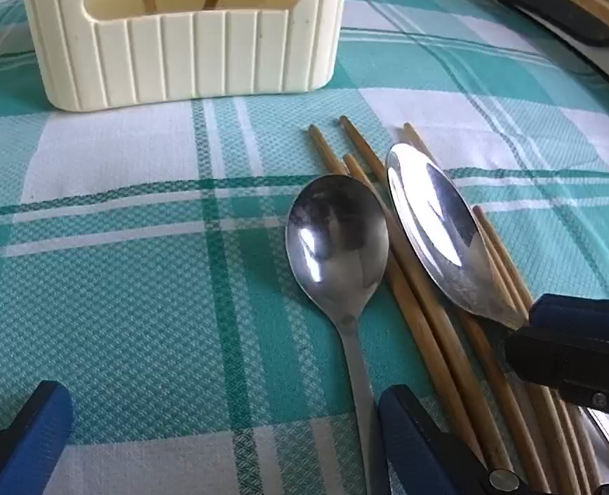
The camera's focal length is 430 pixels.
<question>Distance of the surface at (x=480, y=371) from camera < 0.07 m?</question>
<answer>no</answer>
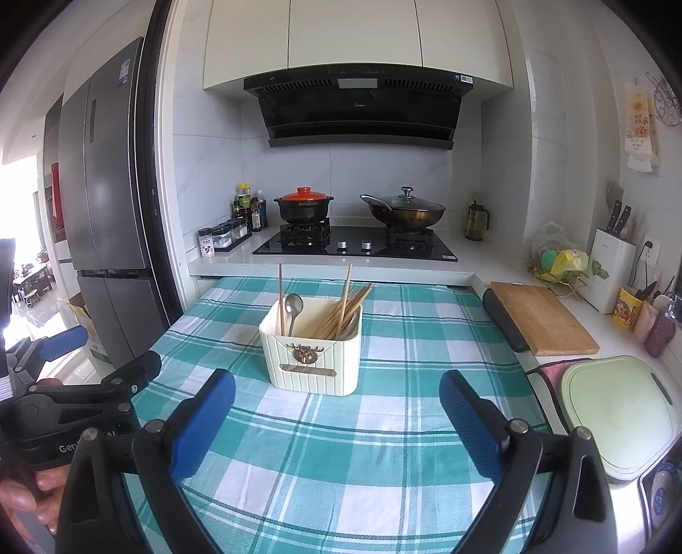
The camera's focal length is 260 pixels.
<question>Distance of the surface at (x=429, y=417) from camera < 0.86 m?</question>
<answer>yes</answer>
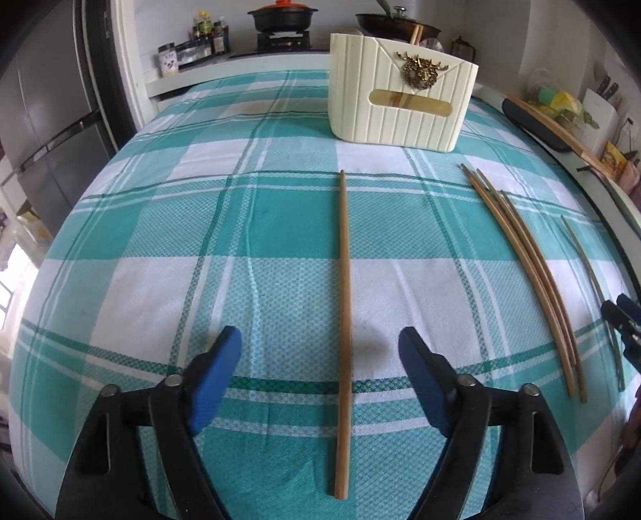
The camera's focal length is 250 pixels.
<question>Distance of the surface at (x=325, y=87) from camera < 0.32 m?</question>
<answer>no</answer>
